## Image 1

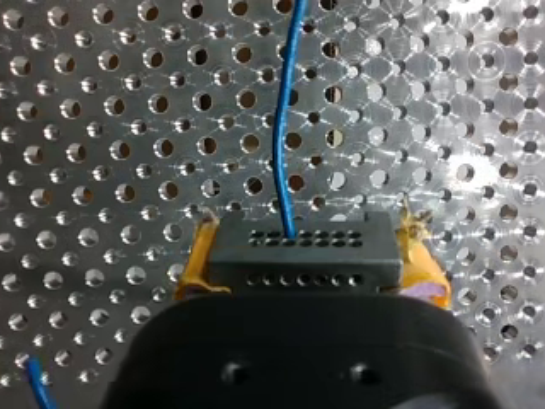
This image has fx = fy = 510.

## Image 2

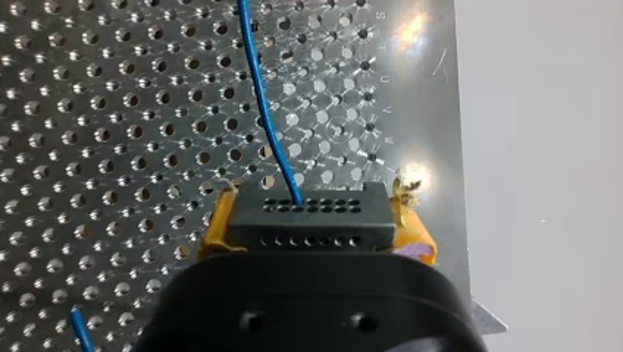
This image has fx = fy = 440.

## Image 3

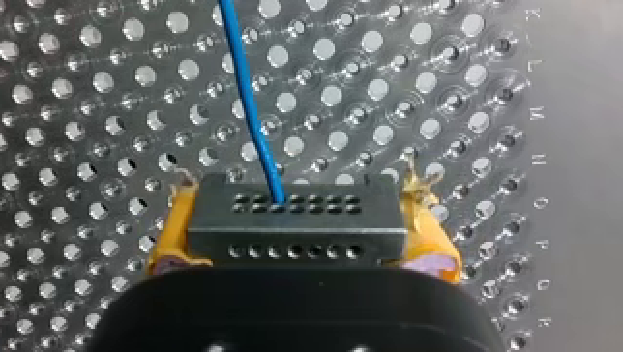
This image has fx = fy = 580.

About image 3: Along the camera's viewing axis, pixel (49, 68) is 25.7 cm out.
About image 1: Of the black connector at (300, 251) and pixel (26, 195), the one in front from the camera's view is the black connector at (300, 251).
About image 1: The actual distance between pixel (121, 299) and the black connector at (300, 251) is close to 16.9 cm.
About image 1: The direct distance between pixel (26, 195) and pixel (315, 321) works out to 21.2 cm.
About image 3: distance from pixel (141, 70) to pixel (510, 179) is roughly 16.7 cm
